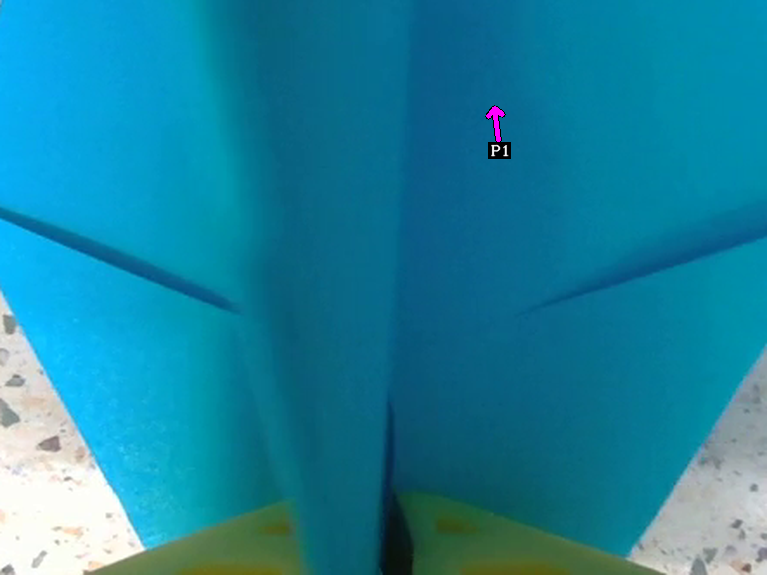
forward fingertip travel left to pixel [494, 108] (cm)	0.8
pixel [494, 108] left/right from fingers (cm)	1.4 right
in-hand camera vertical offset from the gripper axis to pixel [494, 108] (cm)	5.5 up
